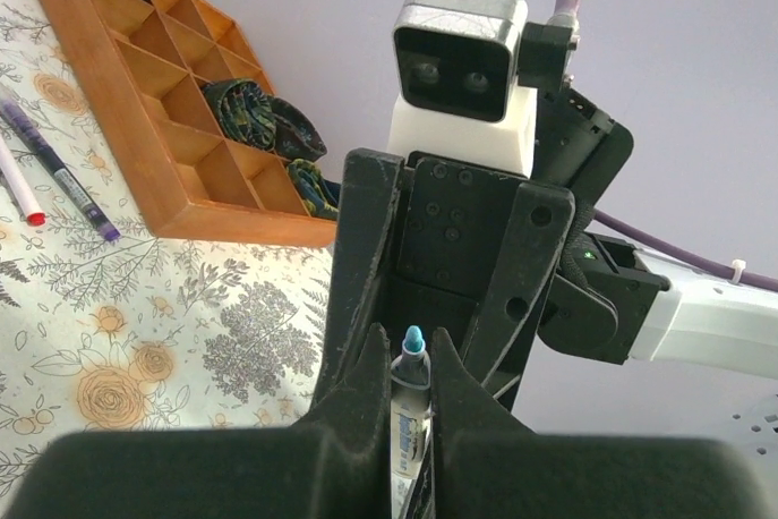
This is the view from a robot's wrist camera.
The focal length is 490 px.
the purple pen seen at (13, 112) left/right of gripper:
left
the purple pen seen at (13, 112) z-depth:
333mm
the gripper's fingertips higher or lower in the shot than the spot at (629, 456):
higher
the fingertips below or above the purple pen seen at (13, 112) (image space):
below
